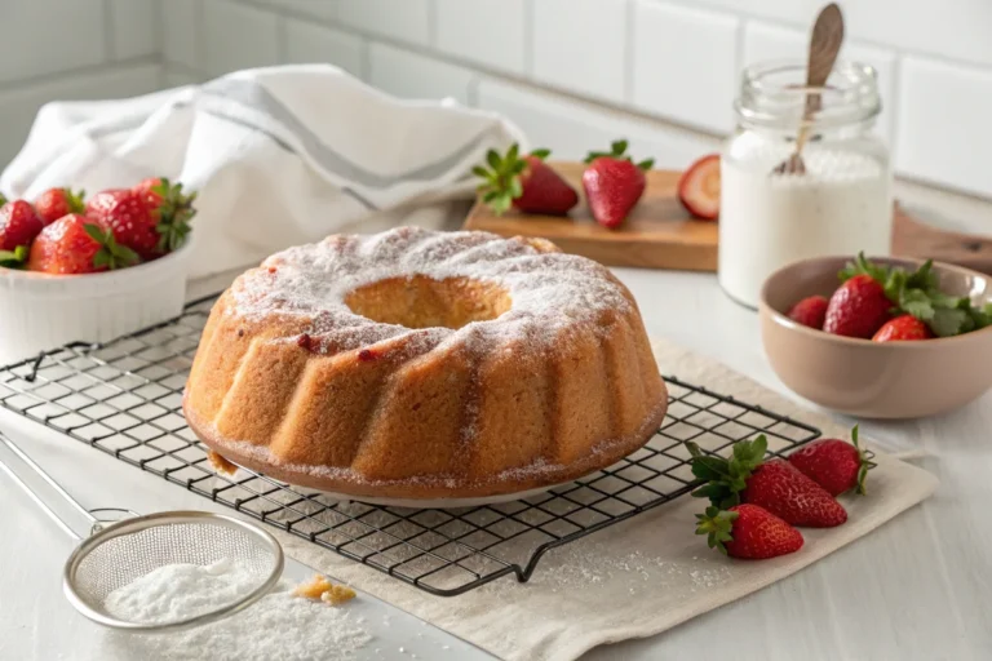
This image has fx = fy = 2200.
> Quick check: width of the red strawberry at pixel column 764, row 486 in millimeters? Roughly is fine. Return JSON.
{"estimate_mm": 30}
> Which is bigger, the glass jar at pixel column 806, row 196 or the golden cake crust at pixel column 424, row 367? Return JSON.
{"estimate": "golden cake crust"}
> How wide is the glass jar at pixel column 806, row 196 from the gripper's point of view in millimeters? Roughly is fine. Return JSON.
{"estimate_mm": 102}
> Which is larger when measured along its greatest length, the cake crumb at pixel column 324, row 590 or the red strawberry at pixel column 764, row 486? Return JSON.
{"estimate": "red strawberry"}
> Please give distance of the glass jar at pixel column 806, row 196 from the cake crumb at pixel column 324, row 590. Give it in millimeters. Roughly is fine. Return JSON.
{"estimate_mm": 422}
